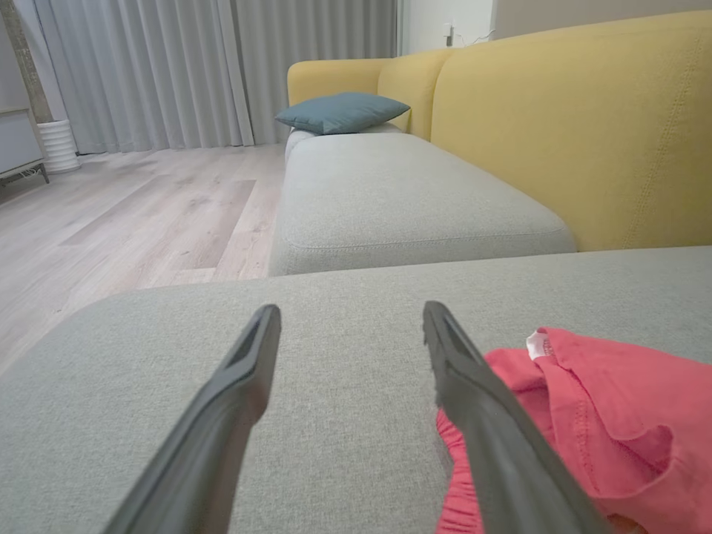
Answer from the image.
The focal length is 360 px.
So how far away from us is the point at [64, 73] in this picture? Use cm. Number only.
308.2

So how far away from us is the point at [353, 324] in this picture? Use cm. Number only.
33.5

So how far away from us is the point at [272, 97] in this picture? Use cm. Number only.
340.9

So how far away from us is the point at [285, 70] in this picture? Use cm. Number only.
331.8

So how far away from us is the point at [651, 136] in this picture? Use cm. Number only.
55.8

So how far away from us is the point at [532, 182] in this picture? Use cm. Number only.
84.3

